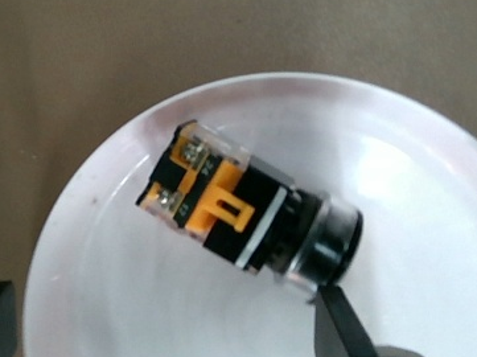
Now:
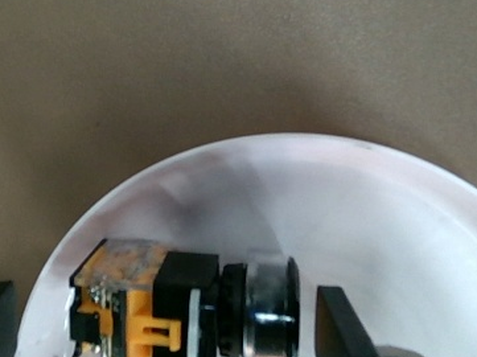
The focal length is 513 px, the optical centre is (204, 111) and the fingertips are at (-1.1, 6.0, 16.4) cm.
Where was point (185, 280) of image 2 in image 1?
[275, 176]
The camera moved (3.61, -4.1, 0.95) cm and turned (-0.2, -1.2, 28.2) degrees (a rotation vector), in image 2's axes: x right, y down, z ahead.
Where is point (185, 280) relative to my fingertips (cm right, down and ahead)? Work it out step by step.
Same point in image 1: (275, 176)
Lens distortion: small
Without the rotation = (275, 176) rotated by (0.2, 1.2, -28.2) degrees = (308, 130)
Disparity in y = 130 - 280 = -150 px
Pixels from centre = 130 - 111 = 19 px
Depth = (focal length * move down - pixels from centre * move ahead) / disparity = (513 * (-4.1) - 19 * 0.95) / (-150) = (-2103.3 - 18.05) / (-150) = -2121.35 / (-150) = 14.1 cm
Right of the camera = (x - centre x) * depth / focal length = (185 - 204) * 14.1 / 513 = -0.5 cm
Down from the camera = (y - centre y) * depth / focal length = (280 - 111) * 14.1 / 513 = 4.6 cm
From the fingertips = (right, down, depth) - fingertips = (-0.5, 4.6, 14.1) - (-1.1, 6.0, 16.4) = (0.6, -1.4, -2.3) cm
Between the fingers? maybe
